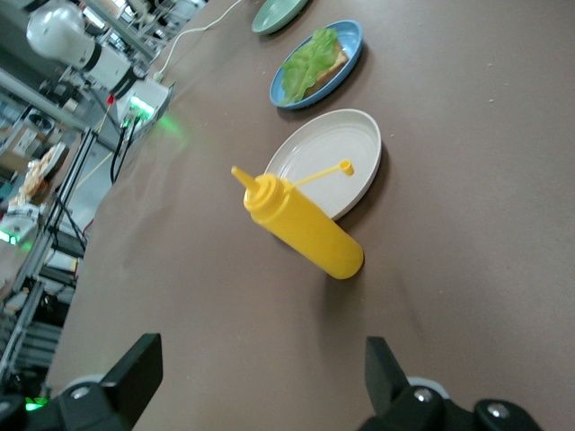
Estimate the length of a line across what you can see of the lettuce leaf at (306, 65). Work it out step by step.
Physical span ≈ 13.2 cm
Edges: (284, 90), (336, 33)
Span in pixels = √((336 − 284)² + (90 − 33)²) = 77 px
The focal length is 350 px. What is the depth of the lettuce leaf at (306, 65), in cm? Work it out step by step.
Distance from the camera = focal length × physical span / span in pixels = 350 × 13.2 / 77 = 60.0 cm
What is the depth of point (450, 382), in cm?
27.2
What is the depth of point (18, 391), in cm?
123.8
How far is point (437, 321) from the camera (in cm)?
30.1
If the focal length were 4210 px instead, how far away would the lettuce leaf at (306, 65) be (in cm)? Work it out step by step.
Distance from the camera = focal length × physical span / span in pixels = 4210 × 13.2 / 77 = 721.7 cm
